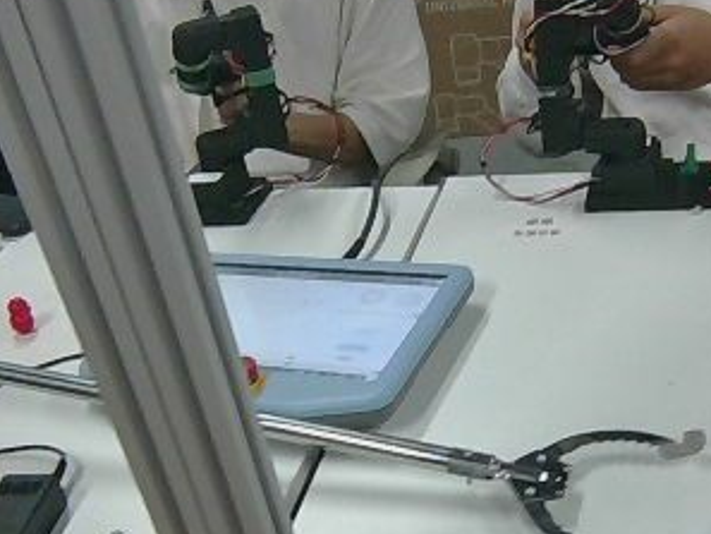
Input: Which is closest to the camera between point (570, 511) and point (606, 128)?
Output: point (570, 511)
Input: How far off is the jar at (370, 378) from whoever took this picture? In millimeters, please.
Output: This image doesn't seem to have a jar in it.
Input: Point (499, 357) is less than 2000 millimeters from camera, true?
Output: yes
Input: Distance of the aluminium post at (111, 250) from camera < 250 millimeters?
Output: no
